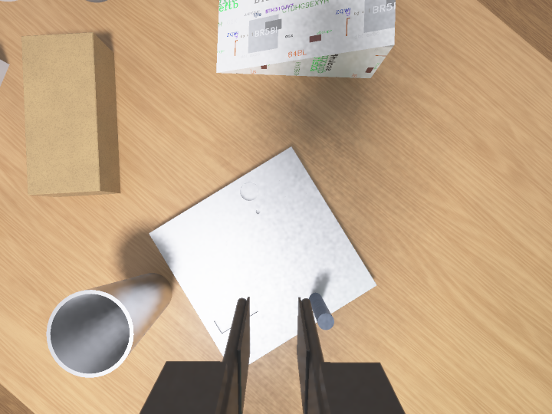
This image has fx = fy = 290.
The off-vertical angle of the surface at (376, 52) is 0 deg.
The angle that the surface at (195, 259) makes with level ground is 0 deg.
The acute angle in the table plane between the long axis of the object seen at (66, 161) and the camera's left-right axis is 87 deg.
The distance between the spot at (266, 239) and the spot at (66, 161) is 9 inches.
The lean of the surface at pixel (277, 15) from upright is 69 deg.
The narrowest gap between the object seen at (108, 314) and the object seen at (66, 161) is 4 inches.
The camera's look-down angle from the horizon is 89 deg.
